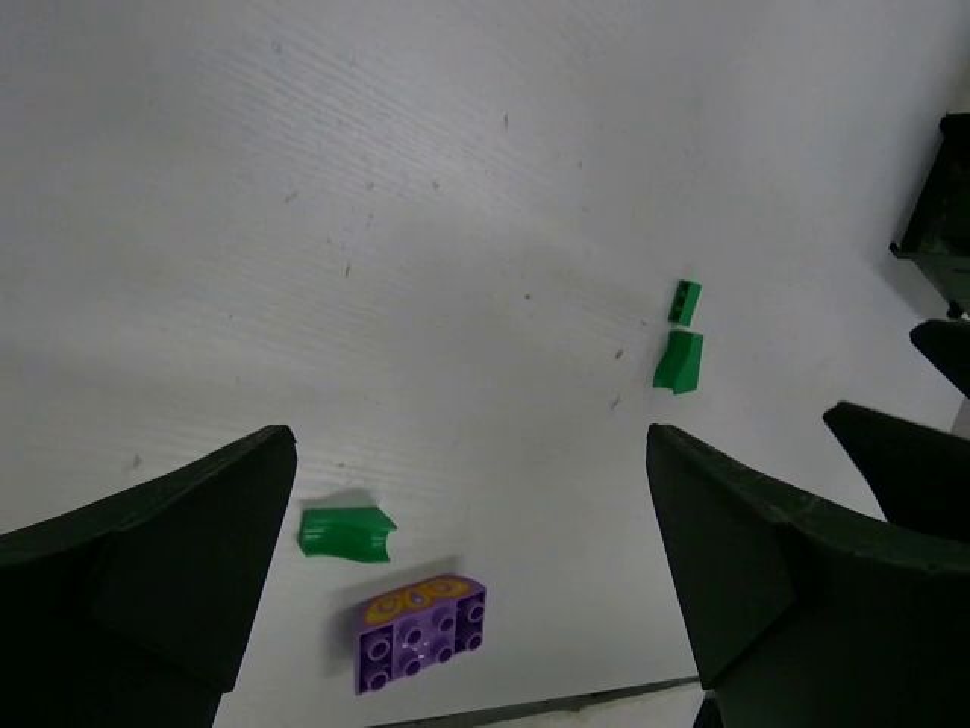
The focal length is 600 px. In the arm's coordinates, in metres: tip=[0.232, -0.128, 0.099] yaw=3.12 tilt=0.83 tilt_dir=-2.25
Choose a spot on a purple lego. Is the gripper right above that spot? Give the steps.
Purple lego: at (413, 628)
Spot straight below the gripper: (340, 364)
Gap right in the picture ≈ 0.017 m
Gap up in the picture ≈ -0.113 m
Picture right, in the arm's axes = (cos(yaw), sin(yaw)) = (cos(3.12), sin(3.12)) = (-1.000, 0.022)
Picture up, in the arm's axes = (-sin(yaw), cos(yaw)) = (-0.022, -1.000)
Move = gap right × picture right + gap up × picture up = 0.017 × (-1.000, 0.022) + (-0.113) × (-0.022, -1.000) = (-0.015, 0.113) m
New position = tip + move = (0.232, -0.128) + (-0.015, 0.113) = (0.217, -0.015) m
Length of the move = √((-0.015)² + 0.113²) = 0.114 m
Lined up (within 0.02 m)? 0.114 ≥ 0.02, so no
